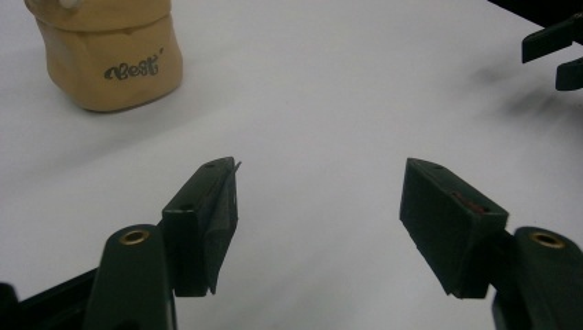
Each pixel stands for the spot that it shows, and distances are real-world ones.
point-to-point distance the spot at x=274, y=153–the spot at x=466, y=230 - 5.9 inches
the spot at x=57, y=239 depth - 5.9 inches
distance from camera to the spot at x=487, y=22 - 16.2 inches
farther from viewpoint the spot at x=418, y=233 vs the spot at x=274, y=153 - the spot at x=274, y=153
